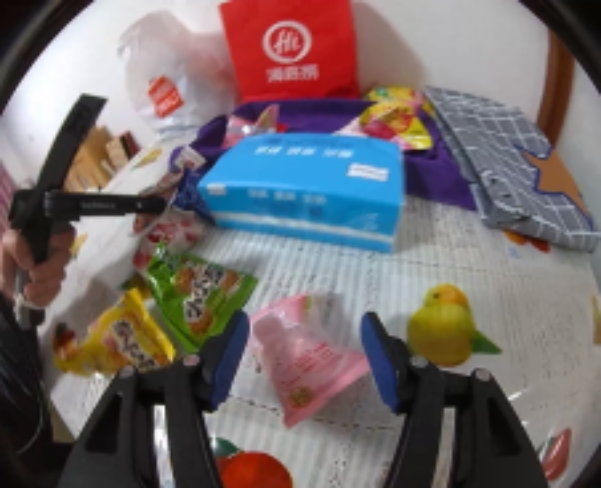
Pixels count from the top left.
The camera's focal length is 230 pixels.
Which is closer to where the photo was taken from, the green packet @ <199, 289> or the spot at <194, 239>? The green packet @ <199, 289> is closest.
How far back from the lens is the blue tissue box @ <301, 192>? About 145mm from the camera.
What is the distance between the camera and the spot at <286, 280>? Looks like 168mm.
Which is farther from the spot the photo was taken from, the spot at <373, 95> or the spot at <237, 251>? The spot at <373, 95> is deeper.
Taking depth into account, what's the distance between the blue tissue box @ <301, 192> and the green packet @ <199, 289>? approx 91mm
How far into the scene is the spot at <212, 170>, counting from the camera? Approximately 170mm.
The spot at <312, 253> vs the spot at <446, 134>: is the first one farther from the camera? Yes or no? No.
